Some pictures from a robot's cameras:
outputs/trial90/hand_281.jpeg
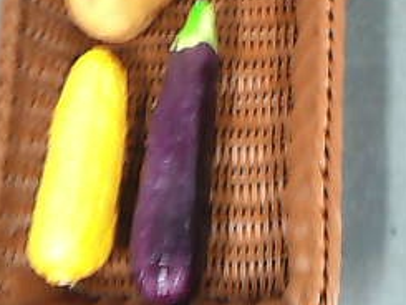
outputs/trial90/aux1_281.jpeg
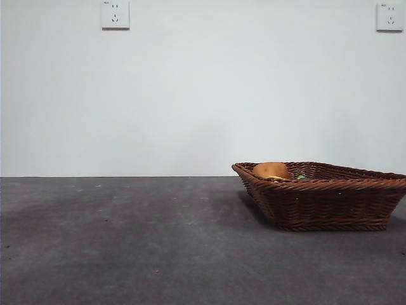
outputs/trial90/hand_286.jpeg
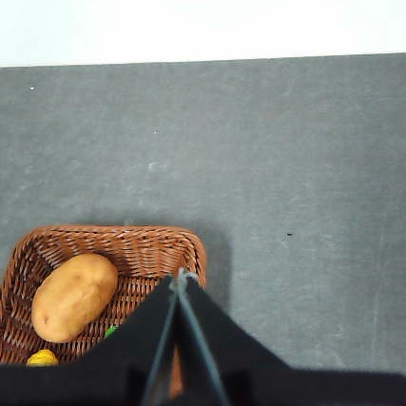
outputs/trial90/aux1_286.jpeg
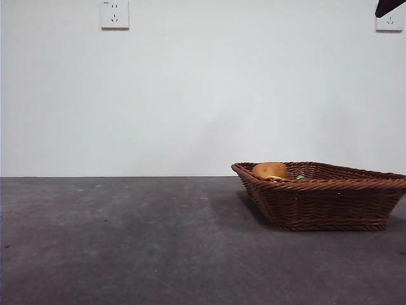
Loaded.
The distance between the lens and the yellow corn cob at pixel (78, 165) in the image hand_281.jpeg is 16 inches.
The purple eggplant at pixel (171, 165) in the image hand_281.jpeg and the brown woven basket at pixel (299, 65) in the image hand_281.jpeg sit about 4 inches from each other.
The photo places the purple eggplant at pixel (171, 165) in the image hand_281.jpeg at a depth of 15 inches.
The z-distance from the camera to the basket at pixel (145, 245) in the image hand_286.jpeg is 17 inches.
